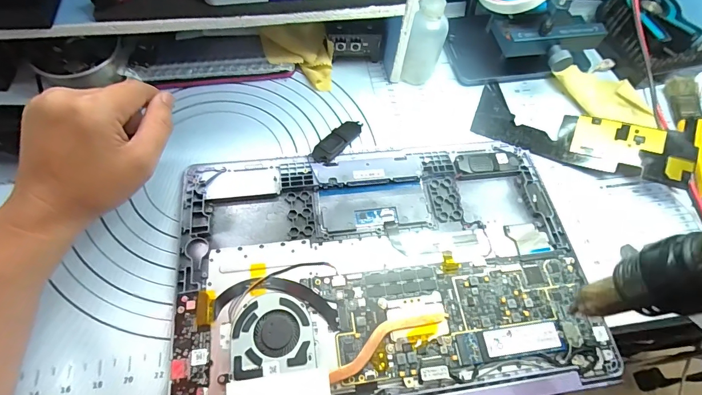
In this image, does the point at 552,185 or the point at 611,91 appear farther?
the point at 611,91

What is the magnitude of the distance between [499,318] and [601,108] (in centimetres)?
25.8

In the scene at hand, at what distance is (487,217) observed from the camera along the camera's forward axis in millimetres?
339

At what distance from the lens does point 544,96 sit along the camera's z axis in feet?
1.348

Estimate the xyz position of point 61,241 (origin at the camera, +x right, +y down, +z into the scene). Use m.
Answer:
(-0.196, 0.030, 0.256)

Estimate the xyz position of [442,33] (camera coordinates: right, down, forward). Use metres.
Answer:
(0.088, -0.159, 0.366)

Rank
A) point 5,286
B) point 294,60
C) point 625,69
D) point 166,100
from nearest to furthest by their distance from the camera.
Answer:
point 5,286 → point 166,100 → point 294,60 → point 625,69

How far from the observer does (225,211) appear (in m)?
0.325

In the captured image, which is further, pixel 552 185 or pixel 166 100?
pixel 552 185

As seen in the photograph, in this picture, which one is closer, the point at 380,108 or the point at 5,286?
the point at 5,286

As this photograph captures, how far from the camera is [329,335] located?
0.283m

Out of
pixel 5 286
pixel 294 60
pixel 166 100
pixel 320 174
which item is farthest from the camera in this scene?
pixel 294 60

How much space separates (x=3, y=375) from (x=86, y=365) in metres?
0.043

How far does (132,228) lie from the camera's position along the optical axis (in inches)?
12.25

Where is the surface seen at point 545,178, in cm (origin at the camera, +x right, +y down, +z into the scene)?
(18.9, -1.9, 36.7)

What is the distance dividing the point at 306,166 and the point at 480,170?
0.162 meters

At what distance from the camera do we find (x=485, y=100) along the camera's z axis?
15.97 inches

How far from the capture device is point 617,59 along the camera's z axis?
43.9 cm

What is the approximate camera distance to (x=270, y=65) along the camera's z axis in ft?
1.254

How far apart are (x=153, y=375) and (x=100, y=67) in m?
0.275

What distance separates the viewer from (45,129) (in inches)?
9.48

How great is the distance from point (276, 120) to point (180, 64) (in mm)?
109

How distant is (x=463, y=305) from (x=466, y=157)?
5.48 inches
